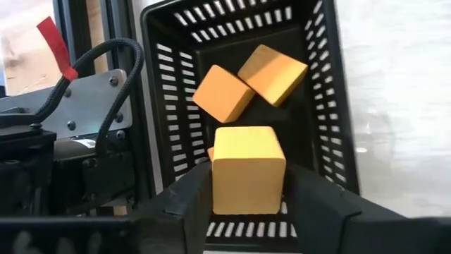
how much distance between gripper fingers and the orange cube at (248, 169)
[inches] It's 0.7 in.
